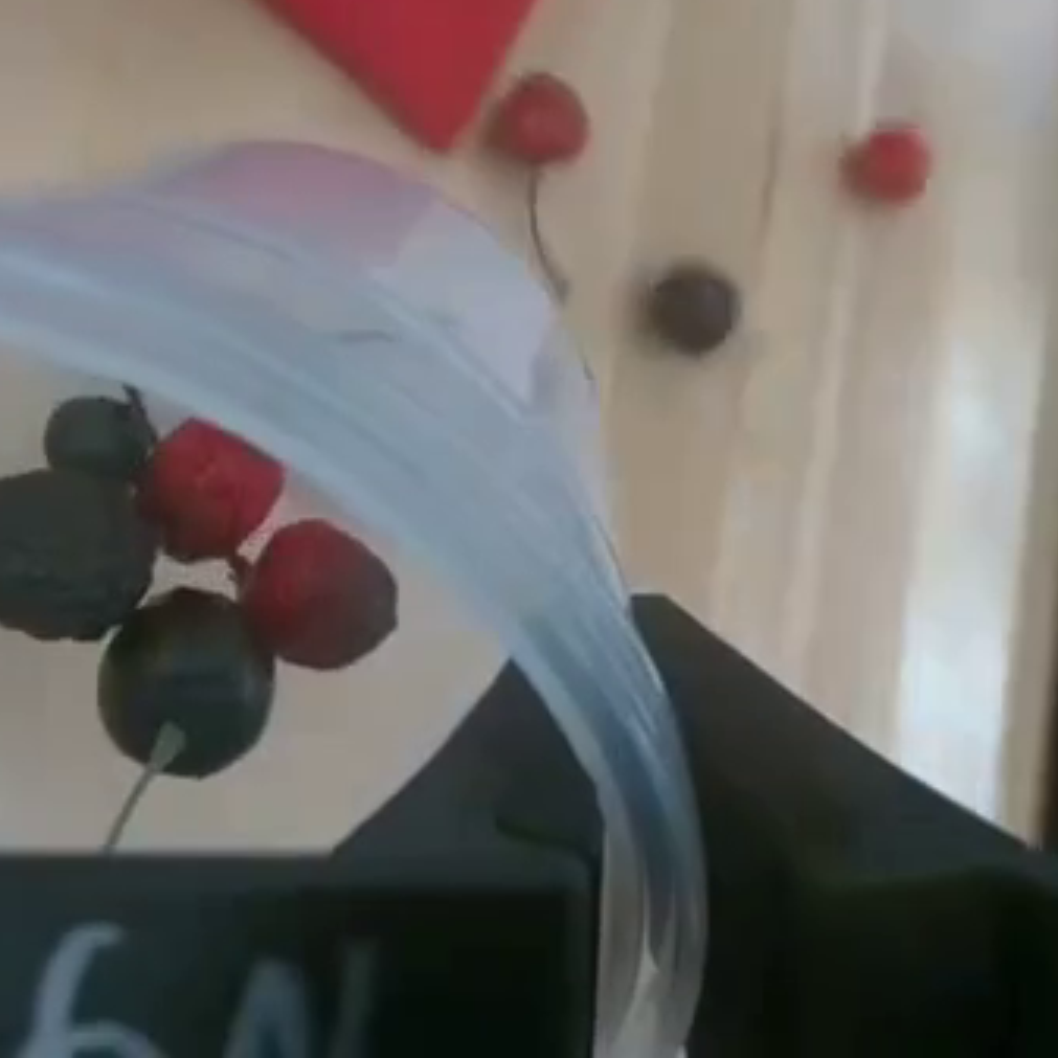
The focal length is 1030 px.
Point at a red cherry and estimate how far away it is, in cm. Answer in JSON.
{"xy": [208, 491], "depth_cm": 13.5}
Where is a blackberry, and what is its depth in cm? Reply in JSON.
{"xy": [42, 541], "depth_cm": 12.9}
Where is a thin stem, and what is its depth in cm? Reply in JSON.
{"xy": [167, 745], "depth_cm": 13.6}
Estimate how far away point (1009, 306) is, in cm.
40.5
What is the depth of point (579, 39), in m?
0.28
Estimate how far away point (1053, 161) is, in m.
0.43
